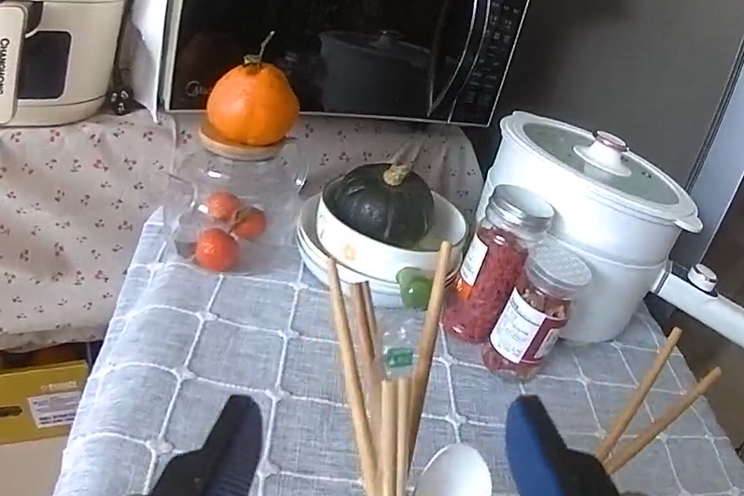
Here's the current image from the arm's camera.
Operator: Give me the width of the dark squash at (383,204), please.
Robot: Approx. 10.4 centimeters
Operator: distance from camera to the white spoon?
Robot: Approx. 21.0 centimeters
